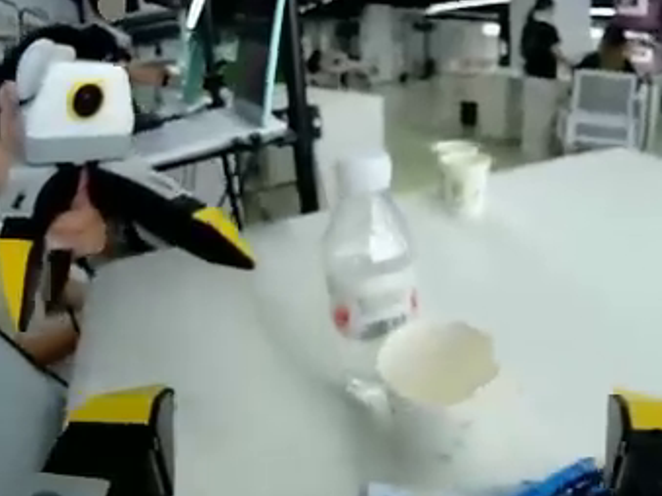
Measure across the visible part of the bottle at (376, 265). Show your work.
Physical span ≈ 5.2 cm
Endpoints: (327, 271), (412, 261)
Span in pixels = sqrt((412 - 327)^2 + (271 - 261)^2) = 86 px
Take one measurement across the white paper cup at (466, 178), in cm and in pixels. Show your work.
Physical span ≈ 8.7 cm
Endpoints: (466, 155), (466, 215)
Span in pixels = 215 - 155 = 60 px
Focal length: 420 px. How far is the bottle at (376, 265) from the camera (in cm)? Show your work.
Depth = focal length * physical span / span in pixels = 420 * 5.2 / 86 = 25.4 cm
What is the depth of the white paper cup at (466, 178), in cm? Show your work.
Depth = focal length * physical span / span in pixels = 420 * 8.7 / 60 = 60.9 cm
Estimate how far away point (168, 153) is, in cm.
46.4
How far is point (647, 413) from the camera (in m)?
0.080
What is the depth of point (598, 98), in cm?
237.2
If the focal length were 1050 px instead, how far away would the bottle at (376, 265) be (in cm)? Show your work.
Depth = focal length * physical span / span in pixels = 1050 * 5.2 / 86 = 63.5 cm
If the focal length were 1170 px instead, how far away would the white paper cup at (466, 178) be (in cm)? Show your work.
Depth = focal length * physical span / span in pixels = 1170 * 8.7 / 60 = 169.7 cm
